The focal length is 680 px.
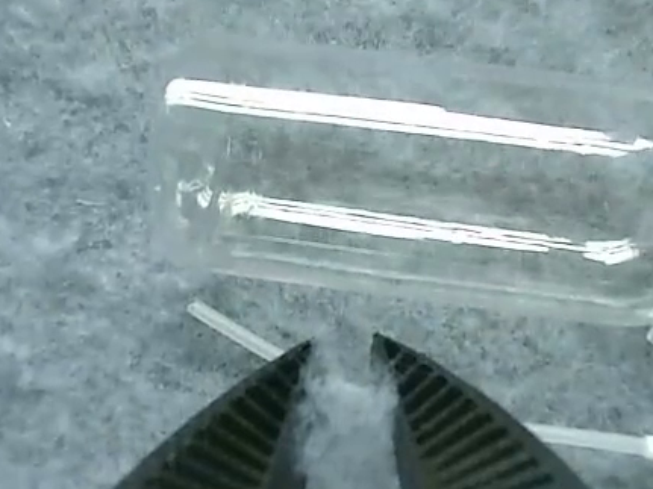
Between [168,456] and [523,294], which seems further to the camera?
[523,294]

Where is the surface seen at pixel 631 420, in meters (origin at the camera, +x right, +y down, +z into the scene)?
(0.060, 0.035, 0.131)

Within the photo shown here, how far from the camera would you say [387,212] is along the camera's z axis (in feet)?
0.451

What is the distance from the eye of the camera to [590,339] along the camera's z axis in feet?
0.438

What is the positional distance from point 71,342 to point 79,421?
0.63 inches

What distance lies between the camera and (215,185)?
143 mm

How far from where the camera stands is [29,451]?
143 millimetres

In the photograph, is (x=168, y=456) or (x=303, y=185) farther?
(x=303, y=185)

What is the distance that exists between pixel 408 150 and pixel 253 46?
0.134 ft

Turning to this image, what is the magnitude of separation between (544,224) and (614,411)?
3.9 cm

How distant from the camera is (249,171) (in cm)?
14.2

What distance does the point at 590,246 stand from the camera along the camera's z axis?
13.3 centimetres

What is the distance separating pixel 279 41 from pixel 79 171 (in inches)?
1.99

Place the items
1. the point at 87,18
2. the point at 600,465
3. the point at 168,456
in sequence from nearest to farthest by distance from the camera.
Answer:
the point at 168,456
the point at 600,465
the point at 87,18

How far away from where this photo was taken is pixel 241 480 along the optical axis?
97 mm

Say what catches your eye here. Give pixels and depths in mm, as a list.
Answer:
- thin tube (223, 329): 142 mm

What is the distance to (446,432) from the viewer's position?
4.11 inches

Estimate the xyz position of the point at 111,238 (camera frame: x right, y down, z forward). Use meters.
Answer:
(-0.045, -0.001, 0.146)
